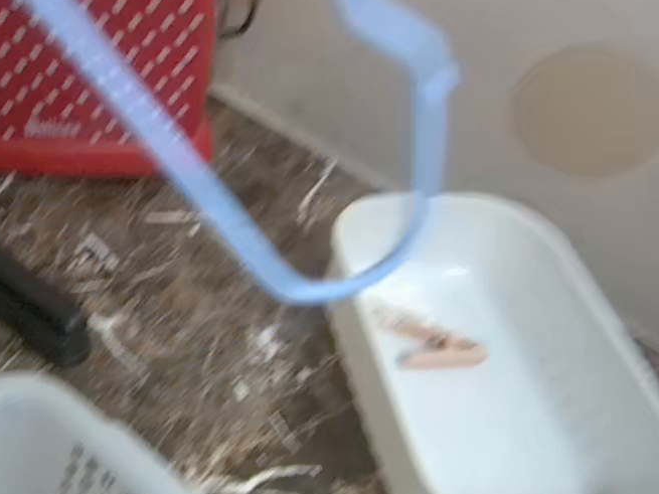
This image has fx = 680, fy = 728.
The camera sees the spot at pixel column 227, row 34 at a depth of 74 centimetres.
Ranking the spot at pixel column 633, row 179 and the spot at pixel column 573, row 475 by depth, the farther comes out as the spot at pixel column 633, row 179.
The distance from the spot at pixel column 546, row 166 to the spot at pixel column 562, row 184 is 2 centimetres.
